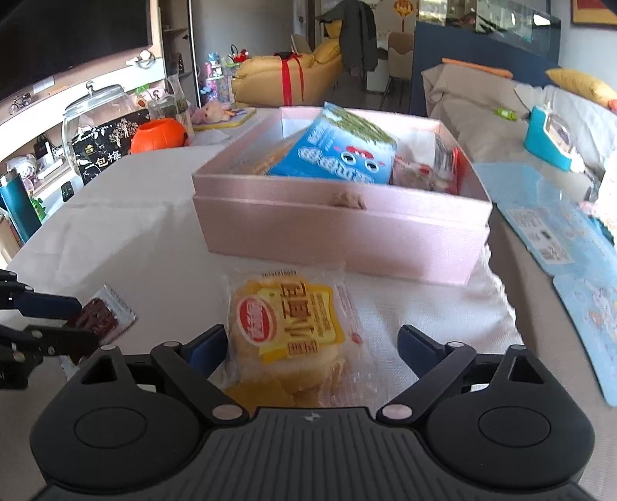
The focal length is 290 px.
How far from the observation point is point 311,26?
420.6 cm

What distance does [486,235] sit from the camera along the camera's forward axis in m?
0.153

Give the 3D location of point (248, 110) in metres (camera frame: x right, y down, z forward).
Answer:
(-0.247, -0.584, 1.000)

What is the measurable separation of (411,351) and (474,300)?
0.309 feet

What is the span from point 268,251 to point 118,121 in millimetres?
691

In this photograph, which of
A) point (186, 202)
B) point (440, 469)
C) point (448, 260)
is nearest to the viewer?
point (440, 469)

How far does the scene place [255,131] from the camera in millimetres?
253

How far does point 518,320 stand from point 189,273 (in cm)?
37.8

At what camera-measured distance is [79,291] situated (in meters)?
0.184

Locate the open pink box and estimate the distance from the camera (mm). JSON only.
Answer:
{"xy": [339, 231], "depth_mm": 177}

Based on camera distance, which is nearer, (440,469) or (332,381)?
(440,469)

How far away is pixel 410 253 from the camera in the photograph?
0.574 feet

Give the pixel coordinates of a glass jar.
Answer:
[95,122]

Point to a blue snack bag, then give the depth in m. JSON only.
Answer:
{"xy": [339, 150], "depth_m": 0.233}

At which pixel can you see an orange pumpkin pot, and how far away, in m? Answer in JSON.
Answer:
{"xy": [158, 134], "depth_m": 0.537}

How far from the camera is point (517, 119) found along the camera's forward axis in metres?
1.007

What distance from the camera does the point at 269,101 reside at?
1577mm

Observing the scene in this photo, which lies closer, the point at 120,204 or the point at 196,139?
the point at 120,204

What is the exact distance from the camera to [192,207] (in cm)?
26.7

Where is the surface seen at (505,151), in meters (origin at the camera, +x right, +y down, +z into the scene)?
(0.550, -0.310, 0.640)

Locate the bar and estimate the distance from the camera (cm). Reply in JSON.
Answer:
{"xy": [98, 317], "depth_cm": 16.3}

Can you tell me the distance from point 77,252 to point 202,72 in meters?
3.123

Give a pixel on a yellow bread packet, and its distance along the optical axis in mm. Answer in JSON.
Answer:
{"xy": [285, 319], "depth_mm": 119}
